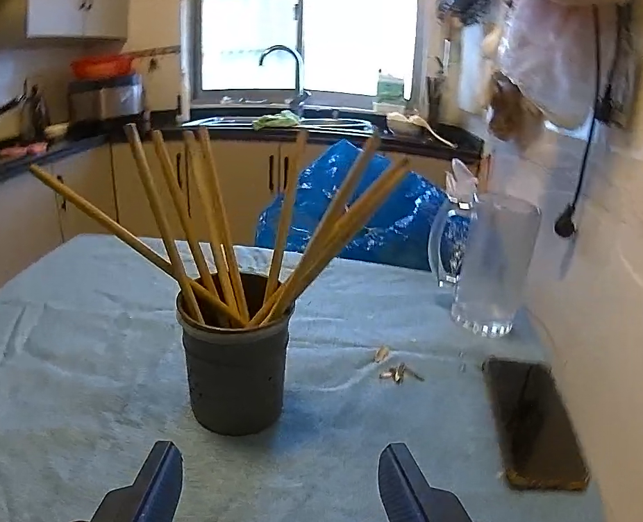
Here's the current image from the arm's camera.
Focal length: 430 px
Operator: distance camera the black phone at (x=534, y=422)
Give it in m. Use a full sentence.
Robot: The distance between the lens and the black phone at (x=534, y=422) is 0.324 metres.
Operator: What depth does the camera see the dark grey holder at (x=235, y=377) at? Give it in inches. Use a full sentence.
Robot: The camera sees the dark grey holder at (x=235, y=377) at a depth of 10.8 inches.
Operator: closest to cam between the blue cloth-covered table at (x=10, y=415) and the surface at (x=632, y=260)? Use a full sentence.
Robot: Comparing the blue cloth-covered table at (x=10, y=415) and the surface at (x=632, y=260), the smaller distance from the camera belongs to the blue cloth-covered table at (x=10, y=415).
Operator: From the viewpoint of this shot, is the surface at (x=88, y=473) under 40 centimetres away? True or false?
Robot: True.
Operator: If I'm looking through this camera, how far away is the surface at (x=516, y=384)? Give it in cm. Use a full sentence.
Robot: The camera sees the surface at (x=516, y=384) at a depth of 37.1 centimetres.
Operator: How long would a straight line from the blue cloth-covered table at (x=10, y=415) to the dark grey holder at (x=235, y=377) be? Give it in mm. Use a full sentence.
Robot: The direct distance between the blue cloth-covered table at (x=10, y=415) and the dark grey holder at (x=235, y=377) works out to 212 millimetres.
